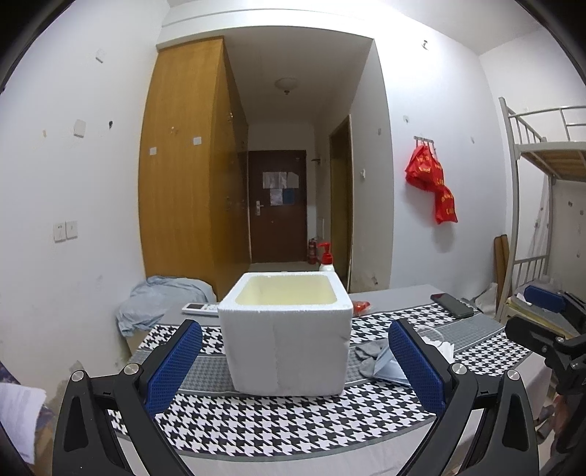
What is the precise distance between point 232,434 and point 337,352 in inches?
7.61

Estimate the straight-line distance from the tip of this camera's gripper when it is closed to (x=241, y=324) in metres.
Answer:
0.17

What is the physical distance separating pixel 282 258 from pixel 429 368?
4.12 meters

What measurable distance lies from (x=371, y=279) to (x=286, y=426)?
1781 millimetres

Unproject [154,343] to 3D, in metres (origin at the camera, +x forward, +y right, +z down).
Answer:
(0.429, -0.332, 0.208)

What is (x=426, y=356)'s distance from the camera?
2.92 inches

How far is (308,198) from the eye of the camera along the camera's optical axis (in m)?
4.01

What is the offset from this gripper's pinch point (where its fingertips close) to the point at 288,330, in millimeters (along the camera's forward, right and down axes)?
(150, -8, 63)

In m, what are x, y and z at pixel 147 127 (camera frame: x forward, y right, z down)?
(1.237, -1.114, -0.964)

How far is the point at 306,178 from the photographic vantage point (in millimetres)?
3924

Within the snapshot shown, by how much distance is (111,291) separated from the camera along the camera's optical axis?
1023mm

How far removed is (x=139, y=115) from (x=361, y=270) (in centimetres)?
237.8

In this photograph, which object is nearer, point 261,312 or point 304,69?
point 261,312

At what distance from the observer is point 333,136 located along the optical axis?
264.9 centimetres

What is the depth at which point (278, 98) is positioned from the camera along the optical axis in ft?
8.55

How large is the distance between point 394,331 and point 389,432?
25.2 centimetres

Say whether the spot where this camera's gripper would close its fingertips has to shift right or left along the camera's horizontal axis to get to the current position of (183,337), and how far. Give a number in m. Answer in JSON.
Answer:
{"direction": "left", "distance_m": 0.050}

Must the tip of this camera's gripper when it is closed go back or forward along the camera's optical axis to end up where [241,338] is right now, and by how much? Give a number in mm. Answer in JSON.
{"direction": "forward", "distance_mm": 154}

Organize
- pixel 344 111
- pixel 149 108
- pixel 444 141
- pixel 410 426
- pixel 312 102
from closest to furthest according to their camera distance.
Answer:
pixel 410 426 → pixel 149 108 → pixel 444 141 → pixel 344 111 → pixel 312 102

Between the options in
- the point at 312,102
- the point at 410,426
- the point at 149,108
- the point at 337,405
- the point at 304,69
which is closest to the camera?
the point at 410,426

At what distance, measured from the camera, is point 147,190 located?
1.35 metres

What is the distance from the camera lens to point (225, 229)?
195.0 cm

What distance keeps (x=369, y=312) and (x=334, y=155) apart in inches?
105.94

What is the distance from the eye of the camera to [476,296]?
1727mm

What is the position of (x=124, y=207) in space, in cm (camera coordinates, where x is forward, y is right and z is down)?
(117.7, -114.4, -32.1)

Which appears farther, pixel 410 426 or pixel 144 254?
pixel 144 254

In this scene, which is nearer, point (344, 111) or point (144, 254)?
point (144, 254)
